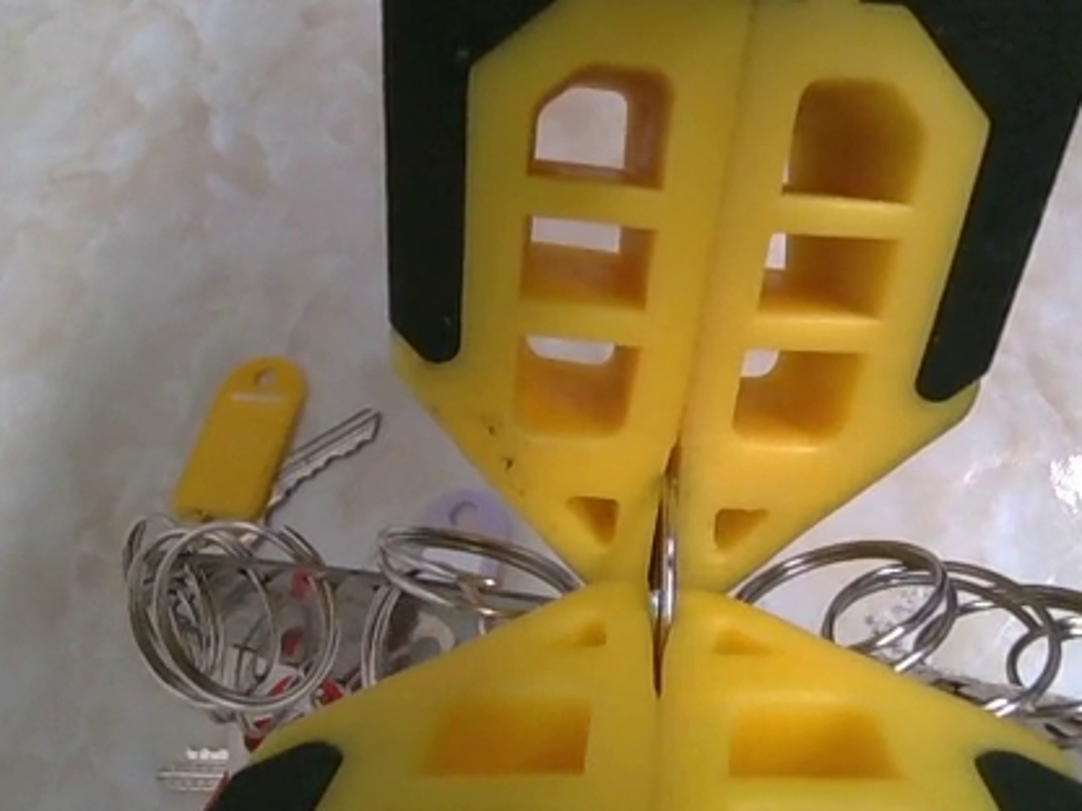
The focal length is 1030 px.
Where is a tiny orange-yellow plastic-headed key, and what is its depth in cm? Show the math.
Location: (227, 482)
Edges: (212, 519), (272, 358)
Size in pixels = √((272 − 212)² + (519 − 358)²) = 172 px
Actual size ≈ 4.3 cm
Depth = focal length × actual size ÷ size in pixels = 1030 × 4.3 ÷ 172 = 25.8 cm
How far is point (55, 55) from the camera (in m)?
0.337
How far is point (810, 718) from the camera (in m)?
0.072
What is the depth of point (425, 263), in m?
0.083
